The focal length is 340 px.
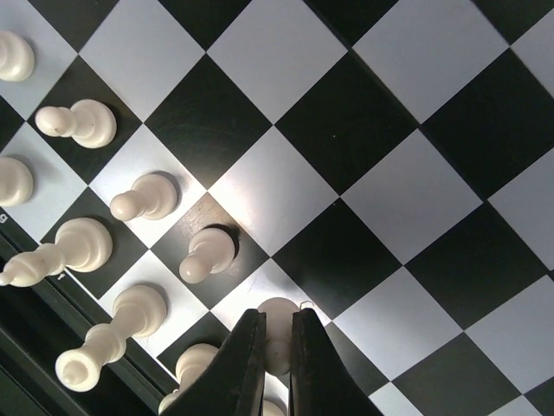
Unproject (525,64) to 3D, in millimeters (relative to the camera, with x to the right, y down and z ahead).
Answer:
(71, -41, 96)

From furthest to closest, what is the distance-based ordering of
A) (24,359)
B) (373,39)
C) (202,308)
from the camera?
1. (24,359)
2. (202,308)
3. (373,39)

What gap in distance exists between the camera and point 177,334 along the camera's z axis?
12.8 centimetres

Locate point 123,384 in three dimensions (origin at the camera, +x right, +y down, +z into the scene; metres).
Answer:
(-0.070, 0.080, 0.153)

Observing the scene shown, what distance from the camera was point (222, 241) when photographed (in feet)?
0.369

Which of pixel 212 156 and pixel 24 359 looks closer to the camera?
pixel 212 156

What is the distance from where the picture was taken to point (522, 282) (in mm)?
109

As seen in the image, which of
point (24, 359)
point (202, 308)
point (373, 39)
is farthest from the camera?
point (24, 359)

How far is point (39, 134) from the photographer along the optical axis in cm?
12.0

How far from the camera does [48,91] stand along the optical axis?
0.116m

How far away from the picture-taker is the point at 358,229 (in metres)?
0.112

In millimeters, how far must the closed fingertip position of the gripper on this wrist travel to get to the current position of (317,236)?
33

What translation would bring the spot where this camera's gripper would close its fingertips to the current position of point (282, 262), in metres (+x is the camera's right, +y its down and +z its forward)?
(0.001, -0.015, 0.022)

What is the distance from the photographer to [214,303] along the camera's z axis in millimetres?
124

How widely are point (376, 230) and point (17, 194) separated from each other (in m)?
0.125

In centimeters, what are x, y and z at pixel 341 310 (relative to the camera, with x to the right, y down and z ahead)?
(2.2, 3.6, 11.8)

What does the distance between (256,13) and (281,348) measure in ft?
0.320

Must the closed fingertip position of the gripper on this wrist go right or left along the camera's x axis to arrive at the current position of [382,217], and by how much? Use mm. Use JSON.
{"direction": "right", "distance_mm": 33}

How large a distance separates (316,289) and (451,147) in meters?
0.063

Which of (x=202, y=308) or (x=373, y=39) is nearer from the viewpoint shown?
(x=373, y=39)

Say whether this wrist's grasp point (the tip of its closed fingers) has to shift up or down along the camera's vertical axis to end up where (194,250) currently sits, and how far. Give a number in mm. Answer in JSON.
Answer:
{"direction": "up", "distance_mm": 20}

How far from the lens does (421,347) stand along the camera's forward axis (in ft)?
0.385

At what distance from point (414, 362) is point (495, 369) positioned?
2.7 cm

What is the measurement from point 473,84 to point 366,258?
0.062 m

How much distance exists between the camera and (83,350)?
0.093 metres

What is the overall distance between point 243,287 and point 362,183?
0.180ft
